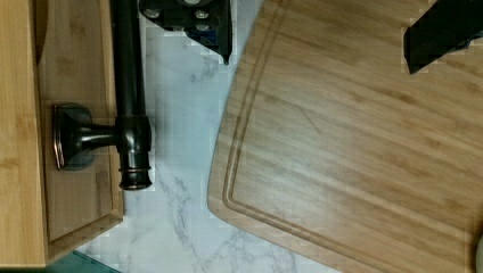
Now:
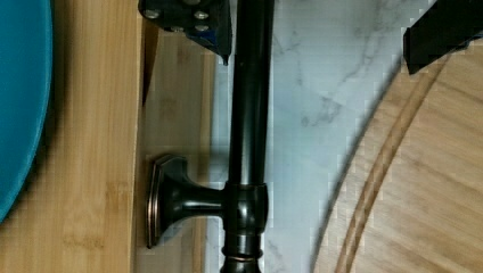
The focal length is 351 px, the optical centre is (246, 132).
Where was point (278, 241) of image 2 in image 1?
[183, 177]
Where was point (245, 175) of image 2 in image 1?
[129, 109]
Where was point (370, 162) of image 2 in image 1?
[240, 100]
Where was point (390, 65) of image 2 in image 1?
[248, 27]
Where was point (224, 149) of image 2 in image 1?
hidden
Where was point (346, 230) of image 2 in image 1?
[228, 156]
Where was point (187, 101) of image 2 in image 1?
[86, 66]
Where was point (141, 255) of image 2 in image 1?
[52, 174]
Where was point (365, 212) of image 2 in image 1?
[240, 140]
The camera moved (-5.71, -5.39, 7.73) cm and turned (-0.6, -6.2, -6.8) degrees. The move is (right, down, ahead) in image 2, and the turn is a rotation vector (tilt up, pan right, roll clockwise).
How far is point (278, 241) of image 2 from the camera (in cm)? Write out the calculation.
Match in image 1: (183, 177)
Lens distortion: small
Without the rotation = (183, 177) rotated by (0.6, 6.2, 6.8) degrees = (217, 167)
Disparity in y = 167 − 241 = -74 px
Pixels from centre = 167 − 132 = 35 px
Depth = (focal length × move down − pixels from centre × move ahead) / disparity = (351 × (-5.39) − 35 × 7.73) / (-74) = (-1891.89 − 270.55) / (-74) = -2162.44 / (-74) = 29.2 cm
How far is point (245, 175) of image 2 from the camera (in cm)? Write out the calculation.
Match in image 1: (129, 109)
Lens distortion: small
Without the rotation = (129, 109) rotated by (0.6, 6.2, 6.8) degrees = (173, 95)
Disparity in y = 95 − 175 = -80 px
Pixels from centre = 95 − 132 = -37 px
Depth = (focal length × move down − pixels from centre × move ahead) / disparity = (351 × (-5.39) − (-37) × 7.73) / (-80) = (-1891.89 − (-286.01)) / (-80) = -1605.88 / (-80) = 20.1 cm
